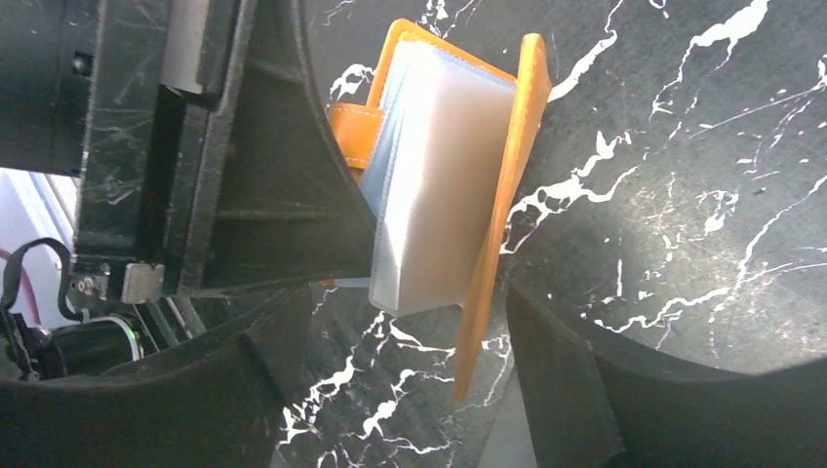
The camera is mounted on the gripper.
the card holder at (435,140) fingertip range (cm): 5
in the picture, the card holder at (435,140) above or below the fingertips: above
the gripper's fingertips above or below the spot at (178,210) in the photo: below
